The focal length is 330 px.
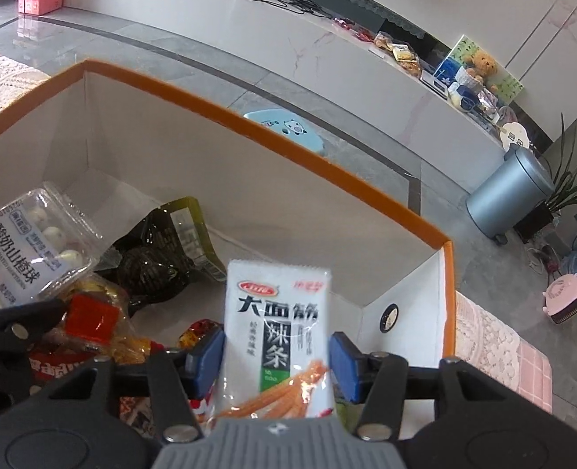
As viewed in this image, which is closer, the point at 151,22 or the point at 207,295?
the point at 207,295

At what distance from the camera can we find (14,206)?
4.98 inches

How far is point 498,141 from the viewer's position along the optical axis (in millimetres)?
1221

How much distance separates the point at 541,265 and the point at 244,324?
191.1cm

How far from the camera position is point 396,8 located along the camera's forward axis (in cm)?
117.9

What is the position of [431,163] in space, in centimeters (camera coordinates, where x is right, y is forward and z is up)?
(65.9, 141.1, 34.0)

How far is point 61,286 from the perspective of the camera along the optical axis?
0.421 ft

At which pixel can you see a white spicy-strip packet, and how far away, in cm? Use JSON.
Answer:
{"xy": [279, 338], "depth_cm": 13.9}

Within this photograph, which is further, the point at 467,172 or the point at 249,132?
the point at 467,172

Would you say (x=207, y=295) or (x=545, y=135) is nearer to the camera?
(x=207, y=295)

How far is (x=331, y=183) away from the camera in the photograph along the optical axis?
0.660 feet

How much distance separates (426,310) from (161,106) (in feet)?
0.70

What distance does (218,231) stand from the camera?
10.48 inches

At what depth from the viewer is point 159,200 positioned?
26.1cm

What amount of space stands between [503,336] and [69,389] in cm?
46.2

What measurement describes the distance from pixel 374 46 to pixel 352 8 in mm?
284

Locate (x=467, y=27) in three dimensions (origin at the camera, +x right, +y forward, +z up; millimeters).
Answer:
(801, 1108, 949)

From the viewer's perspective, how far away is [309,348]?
0.447 ft
